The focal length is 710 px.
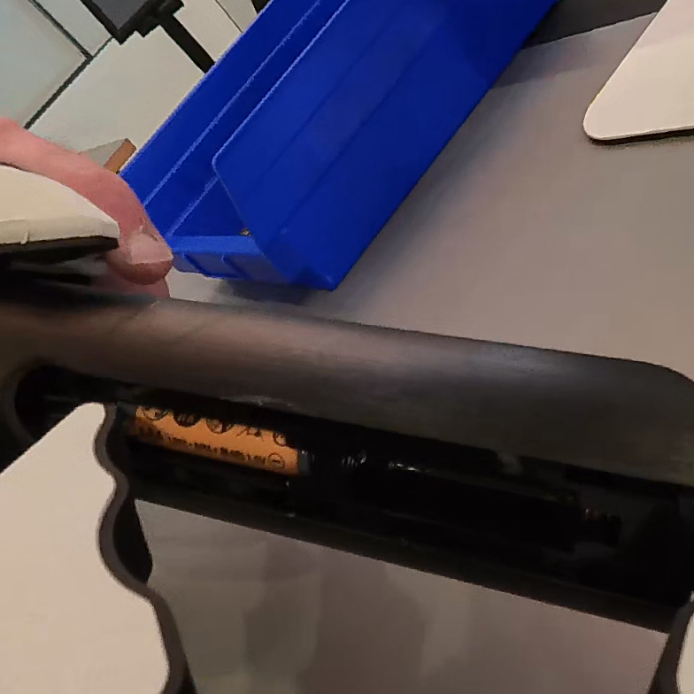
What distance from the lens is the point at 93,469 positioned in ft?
0.345

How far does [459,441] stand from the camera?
0.341ft

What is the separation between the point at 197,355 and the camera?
0.421 feet

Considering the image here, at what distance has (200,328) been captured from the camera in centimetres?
13.1

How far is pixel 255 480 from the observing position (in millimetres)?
125

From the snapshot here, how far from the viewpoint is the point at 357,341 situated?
121mm
